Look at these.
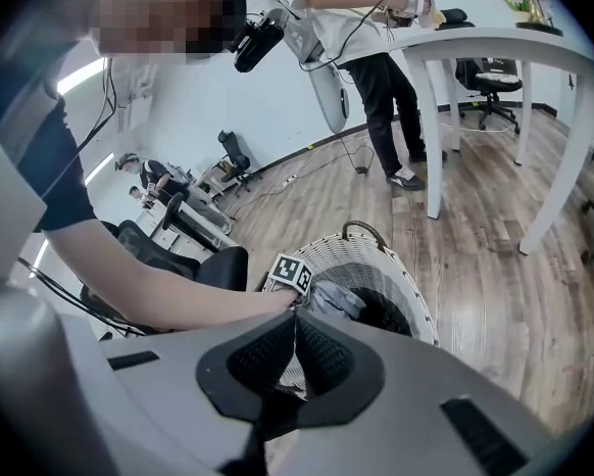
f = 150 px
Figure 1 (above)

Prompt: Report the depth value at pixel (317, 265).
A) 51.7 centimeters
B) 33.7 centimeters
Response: A) 51.7 centimeters

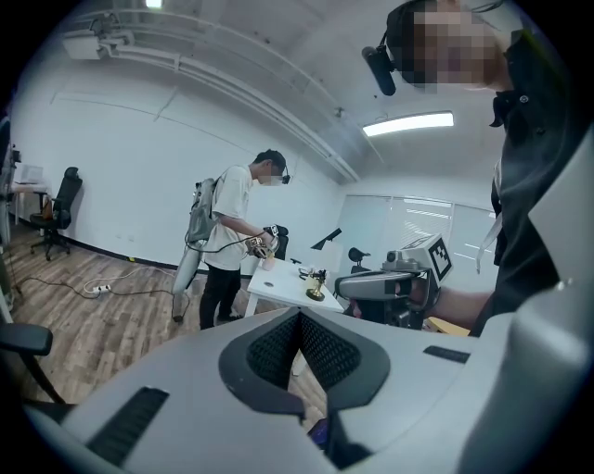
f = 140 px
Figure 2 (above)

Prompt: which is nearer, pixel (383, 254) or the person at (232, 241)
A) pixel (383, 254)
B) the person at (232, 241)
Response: B) the person at (232, 241)

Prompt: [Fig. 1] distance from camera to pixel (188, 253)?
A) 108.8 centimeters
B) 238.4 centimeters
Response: B) 238.4 centimeters

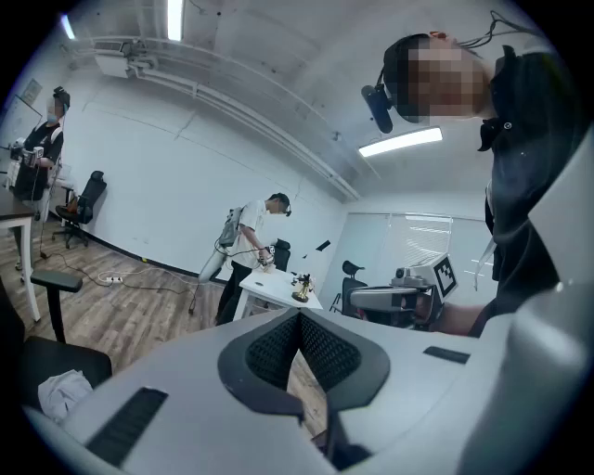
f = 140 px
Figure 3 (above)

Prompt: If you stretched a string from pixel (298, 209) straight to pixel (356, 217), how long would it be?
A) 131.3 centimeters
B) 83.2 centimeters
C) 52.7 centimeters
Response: A) 131.3 centimeters

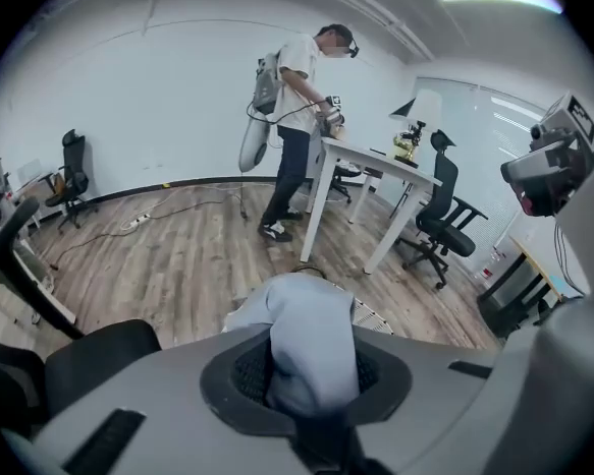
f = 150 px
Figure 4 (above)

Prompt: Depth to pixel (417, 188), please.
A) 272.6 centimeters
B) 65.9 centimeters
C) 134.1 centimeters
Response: B) 65.9 centimeters

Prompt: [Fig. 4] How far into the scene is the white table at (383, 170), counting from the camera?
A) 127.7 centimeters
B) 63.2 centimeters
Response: B) 63.2 centimeters

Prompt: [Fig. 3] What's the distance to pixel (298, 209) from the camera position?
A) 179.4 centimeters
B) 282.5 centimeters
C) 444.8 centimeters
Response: B) 282.5 centimeters

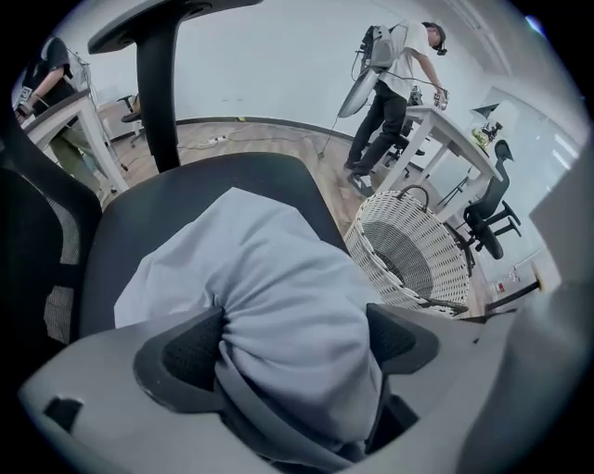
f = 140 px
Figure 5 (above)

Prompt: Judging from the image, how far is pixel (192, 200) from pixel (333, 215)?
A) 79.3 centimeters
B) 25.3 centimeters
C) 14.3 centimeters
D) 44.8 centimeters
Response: A) 79.3 centimeters

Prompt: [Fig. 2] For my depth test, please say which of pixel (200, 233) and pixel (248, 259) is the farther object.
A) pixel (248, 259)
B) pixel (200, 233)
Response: A) pixel (248, 259)

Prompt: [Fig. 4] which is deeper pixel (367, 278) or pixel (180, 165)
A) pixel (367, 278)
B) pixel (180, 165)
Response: B) pixel (180, 165)

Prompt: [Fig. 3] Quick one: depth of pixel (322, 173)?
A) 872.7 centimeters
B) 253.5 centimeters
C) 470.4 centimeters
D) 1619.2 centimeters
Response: B) 253.5 centimeters

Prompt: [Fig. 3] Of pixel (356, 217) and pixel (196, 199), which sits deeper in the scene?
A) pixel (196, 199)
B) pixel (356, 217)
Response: B) pixel (356, 217)

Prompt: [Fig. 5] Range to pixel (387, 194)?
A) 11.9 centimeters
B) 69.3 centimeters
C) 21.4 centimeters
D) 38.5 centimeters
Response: D) 38.5 centimeters

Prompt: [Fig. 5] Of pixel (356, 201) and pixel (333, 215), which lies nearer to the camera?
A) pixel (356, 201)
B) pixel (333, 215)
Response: B) pixel (333, 215)

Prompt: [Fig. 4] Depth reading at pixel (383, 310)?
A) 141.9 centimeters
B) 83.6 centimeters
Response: B) 83.6 centimeters

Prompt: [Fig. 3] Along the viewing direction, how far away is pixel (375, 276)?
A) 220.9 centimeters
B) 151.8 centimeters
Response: A) 220.9 centimeters

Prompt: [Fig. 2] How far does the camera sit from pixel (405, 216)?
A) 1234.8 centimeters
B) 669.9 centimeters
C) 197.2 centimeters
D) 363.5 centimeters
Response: C) 197.2 centimeters

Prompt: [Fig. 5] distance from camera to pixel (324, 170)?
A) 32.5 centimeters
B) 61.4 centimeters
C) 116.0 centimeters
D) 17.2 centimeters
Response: C) 116.0 centimeters

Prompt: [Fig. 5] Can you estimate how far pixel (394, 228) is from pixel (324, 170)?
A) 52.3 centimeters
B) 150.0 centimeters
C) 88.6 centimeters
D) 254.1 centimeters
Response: C) 88.6 centimeters

